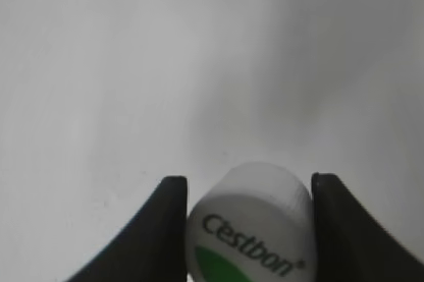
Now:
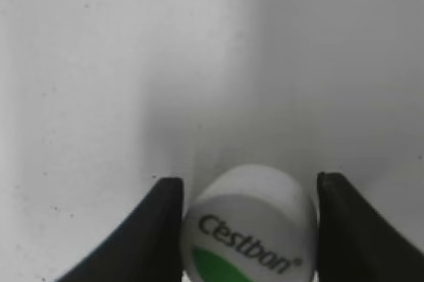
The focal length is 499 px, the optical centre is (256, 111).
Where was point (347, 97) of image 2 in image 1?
[367, 99]
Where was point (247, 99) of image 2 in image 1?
[294, 95]
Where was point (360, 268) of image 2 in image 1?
on the gripper
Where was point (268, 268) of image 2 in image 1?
moved
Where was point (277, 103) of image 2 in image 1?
[316, 100]
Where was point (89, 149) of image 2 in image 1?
[173, 124]
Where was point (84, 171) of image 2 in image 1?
[166, 141]
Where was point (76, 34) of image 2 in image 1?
[176, 39]
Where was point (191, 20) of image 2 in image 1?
[260, 35]
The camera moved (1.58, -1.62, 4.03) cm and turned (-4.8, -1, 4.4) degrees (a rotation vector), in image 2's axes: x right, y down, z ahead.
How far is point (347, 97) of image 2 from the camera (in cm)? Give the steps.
Match in image 1: (367, 99)
Lens distortion: small
Corrected for the turn = (367, 99) rotated by (4.8, 1, -4.4) degrees = (374, 48)
Shift in y = 48 - 97 = -49 px
Pixels from centre = 48 - 111 = -63 px
Depth = (focal length * move down - pixels from centre * move ahead) / shift = (499 * (-1.62) - (-63) * 4.03) / (-49) = (-808.38 - (-253.89)) / (-49) = -554.49 / (-49) = 11.3 cm
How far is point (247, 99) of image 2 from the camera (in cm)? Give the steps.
Match in image 1: (294, 95)
Lens distortion: small
Corrected for the turn = (294, 95) rotated by (4.8, 1, -4.4) degrees = (300, 50)
Shift in x = 300 - 247 = 53 px
Pixels from centre = 300 - 256 = 44 px
Depth = (focal length * move right - pixels from centre * move ahead) / shift = (499 * 1.58 - 44 * 4.03) / 53 = (788.42 - 177.32) / 53 = 611.1 / 53 = 11.5 cm
